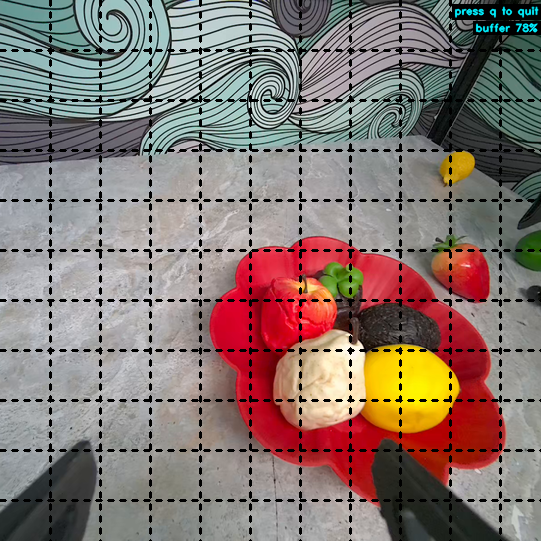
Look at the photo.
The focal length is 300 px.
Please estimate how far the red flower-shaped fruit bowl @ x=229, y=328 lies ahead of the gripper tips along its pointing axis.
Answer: I'd say 6.9 in.
